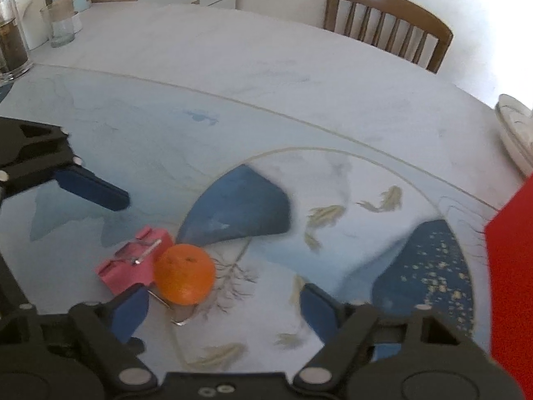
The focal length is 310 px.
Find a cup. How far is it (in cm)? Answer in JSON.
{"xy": [12, 31], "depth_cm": 31.9}
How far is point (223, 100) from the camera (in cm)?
31.2
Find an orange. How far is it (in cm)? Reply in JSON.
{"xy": [185, 274], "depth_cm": 17.0}
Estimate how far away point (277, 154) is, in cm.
26.6
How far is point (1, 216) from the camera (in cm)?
22.2
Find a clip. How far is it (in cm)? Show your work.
Position in the image: (129, 265)
Edge pixels: (108, 288), (171, 236)
Apparent size = sqrt((171 - 108)**2 + (288 - 236)**2) = 82 px
True size ~ 5.1 cm
Distance from the camera = focal length * true size / apparent size = 310 * 5.1 / 82 = 19.3 cm
